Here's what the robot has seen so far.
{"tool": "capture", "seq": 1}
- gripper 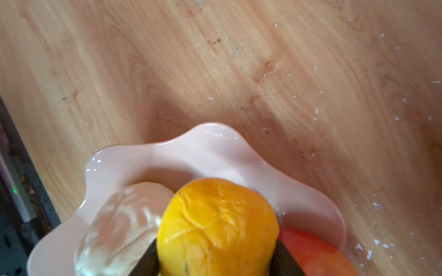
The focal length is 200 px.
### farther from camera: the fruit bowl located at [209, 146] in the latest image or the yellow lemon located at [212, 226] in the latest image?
the fruit bowl

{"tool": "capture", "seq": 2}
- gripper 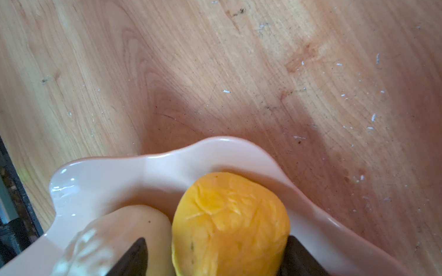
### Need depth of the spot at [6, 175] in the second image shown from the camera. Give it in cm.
21.9 cm

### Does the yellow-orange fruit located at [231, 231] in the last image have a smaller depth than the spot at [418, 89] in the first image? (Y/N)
Y

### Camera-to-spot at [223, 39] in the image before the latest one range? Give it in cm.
21.6 cm

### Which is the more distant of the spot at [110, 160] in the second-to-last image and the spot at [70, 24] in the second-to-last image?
the spot at [70, 24] in the second-to-last image

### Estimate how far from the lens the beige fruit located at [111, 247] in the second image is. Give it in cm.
9.9 cm

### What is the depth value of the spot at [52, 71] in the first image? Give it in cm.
23.7 cm

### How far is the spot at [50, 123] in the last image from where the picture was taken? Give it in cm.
18.9 cm

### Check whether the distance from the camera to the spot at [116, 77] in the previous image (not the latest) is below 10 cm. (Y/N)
N

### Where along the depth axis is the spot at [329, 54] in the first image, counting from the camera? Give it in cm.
20.5 cm

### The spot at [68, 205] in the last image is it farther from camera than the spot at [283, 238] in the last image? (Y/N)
Y

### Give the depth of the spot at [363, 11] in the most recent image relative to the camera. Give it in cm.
14.5 cm

